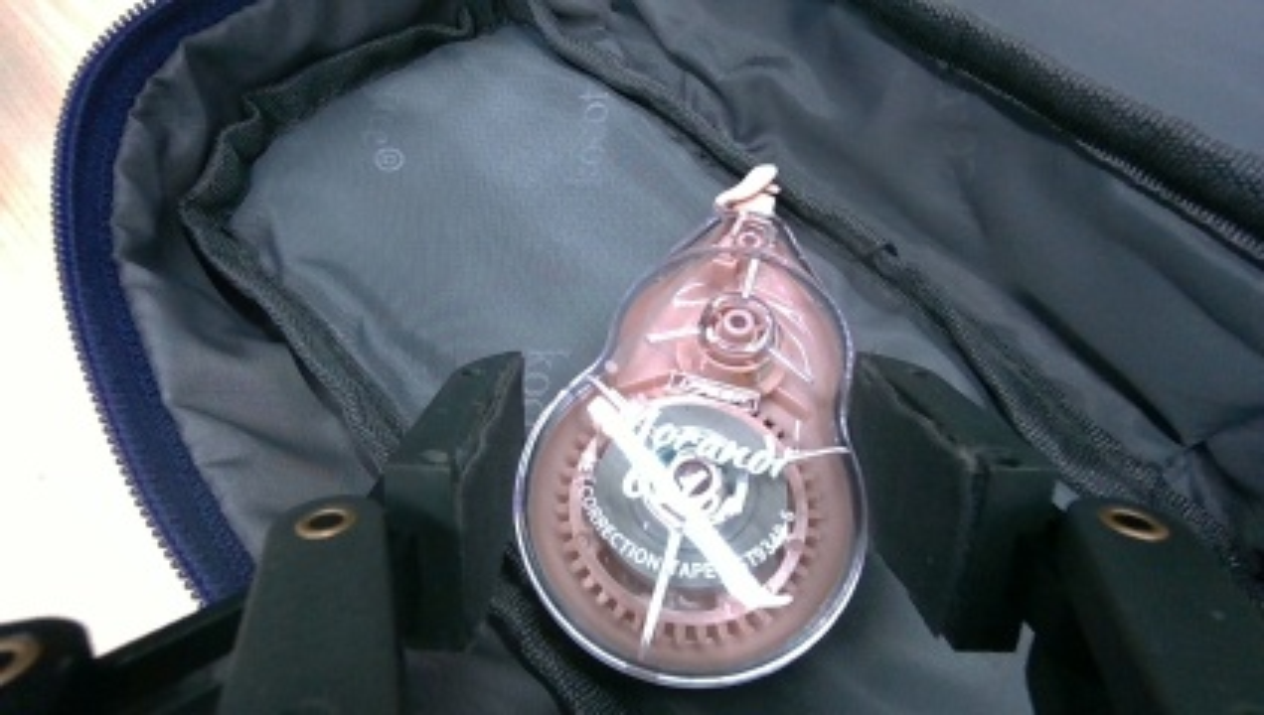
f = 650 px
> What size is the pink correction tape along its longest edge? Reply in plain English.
Along its longest axis, the pink correction tape measures 5.9 centimetres.
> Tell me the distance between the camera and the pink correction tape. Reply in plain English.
The pink correction tape is at a depth of 7.9 centimetres.
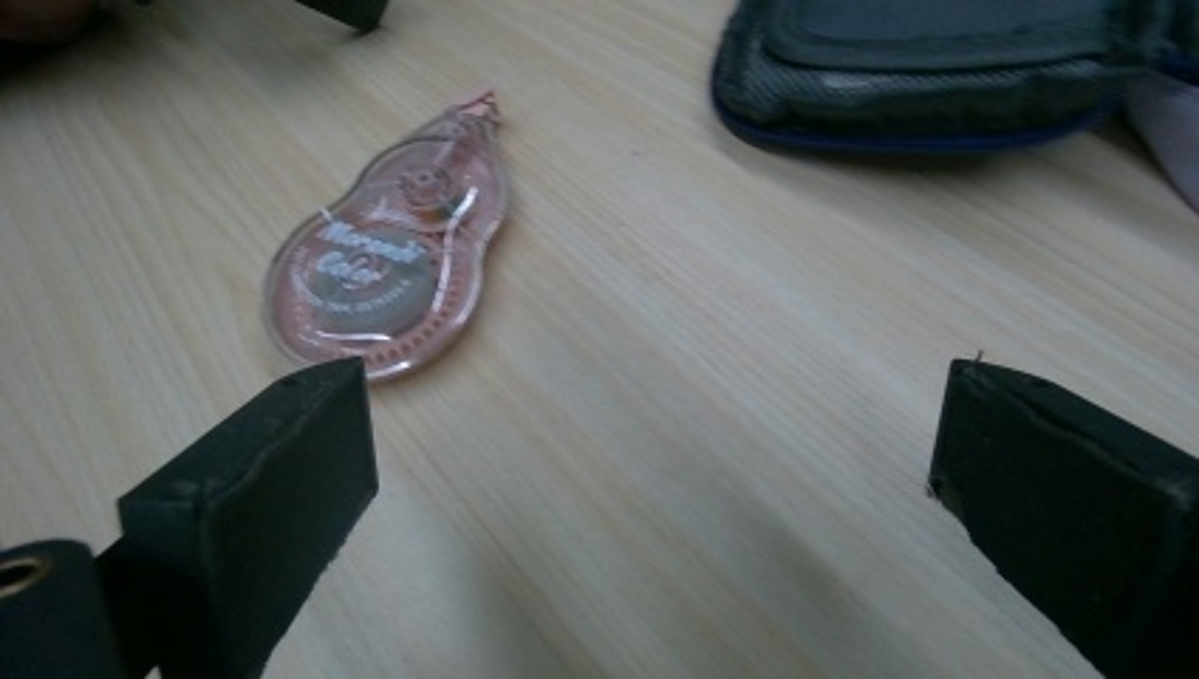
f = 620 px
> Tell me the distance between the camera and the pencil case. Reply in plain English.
The pencil case is at a depth of 16.0 centimetres.
